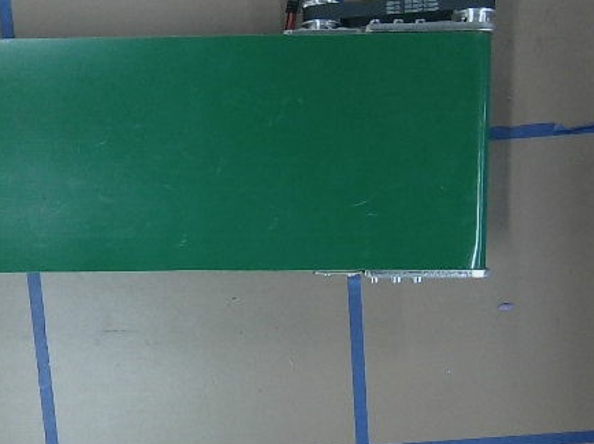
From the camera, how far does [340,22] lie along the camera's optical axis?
16.70 inches

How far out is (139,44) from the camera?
403 millimetres

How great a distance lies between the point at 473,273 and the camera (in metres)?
0.41

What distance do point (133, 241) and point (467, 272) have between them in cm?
21.6

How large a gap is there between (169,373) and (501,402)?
25.9 cm

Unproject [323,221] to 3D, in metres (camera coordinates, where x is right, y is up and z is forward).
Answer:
(0.017, 0.000, 0.408)

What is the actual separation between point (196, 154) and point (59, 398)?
232 millimetres

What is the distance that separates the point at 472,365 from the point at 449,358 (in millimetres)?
19

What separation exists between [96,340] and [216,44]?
0.792 ft

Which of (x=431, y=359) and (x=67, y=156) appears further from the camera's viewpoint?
(x=431, y=359)

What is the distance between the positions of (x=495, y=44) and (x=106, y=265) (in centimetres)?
31.7

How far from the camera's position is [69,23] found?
46.7 centimetres

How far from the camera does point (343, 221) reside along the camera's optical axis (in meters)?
0.41

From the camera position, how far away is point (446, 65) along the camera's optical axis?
40.4 centimetres

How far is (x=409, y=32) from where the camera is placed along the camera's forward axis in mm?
406

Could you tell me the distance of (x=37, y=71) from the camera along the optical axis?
1.324ft

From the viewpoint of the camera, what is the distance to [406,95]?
40.6 cm

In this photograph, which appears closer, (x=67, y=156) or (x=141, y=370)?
(x=67, y=156)

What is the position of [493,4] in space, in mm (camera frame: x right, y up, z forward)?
(121, 134, 401)

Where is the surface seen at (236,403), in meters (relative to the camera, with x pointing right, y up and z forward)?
(-0.047, -0.142, 0.487)

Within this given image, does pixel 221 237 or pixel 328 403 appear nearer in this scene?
pixel 221 237
